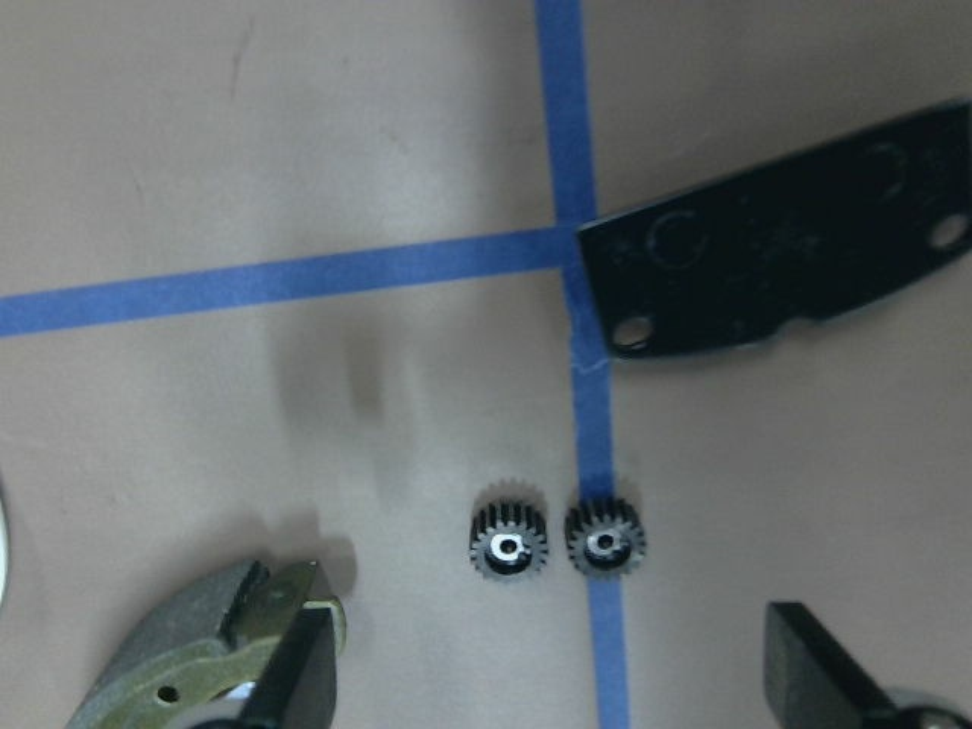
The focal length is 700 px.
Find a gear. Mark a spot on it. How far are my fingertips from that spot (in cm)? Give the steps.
Where the fingertips would meet: pixel (544, 619), depth ≈ 16.0 cm
Gear: pixel (605, 535), depth ≈ 19.4 cm
Forward = object depth − fingertip depth = 19.4 − 16.0 = 3.4 cm
Right of the fingertips ≈ 1.9 cm
Down from the fingertips ≈ -1.1 cm
Distance = √(forward² + right² + down²) = √(3.4² + 1.9² + (-1.1)²) = 4.0 cm
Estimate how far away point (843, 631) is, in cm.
21.5
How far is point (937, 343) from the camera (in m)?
0.182
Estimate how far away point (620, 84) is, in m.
0.157
